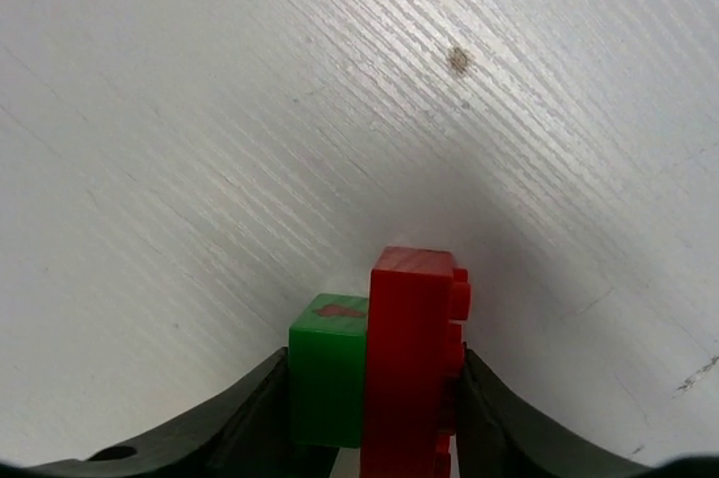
How wide must the gripper open to fit around the green brick at (326,373)? No need to be exact. Answer in a sentence.
Answer:
A gripper closing on the green brick at (326,373) needs an opening of about 19 mm.
What's the as-the-crow-flies distance from the worktop at (175,137) to the green brick at (326,373)? No need to be exact. Answer in a sentence.
Answer:
The distance from the worktop to the green brick at (326,373) is 81 mm.
Is the worktop nearer the camera than the red brick at (412,386), or is it the reverse? Answer in a sentence.
Answer:
The worktop and the red brick at (412,386) differ in depth, and the closer of them is the red brick.
How much length does the green brick at (326,373) have? No need to be exact. Answer in a sentence.
Answer:
End to end, the green brick at (326,373) spans about 42 mm.
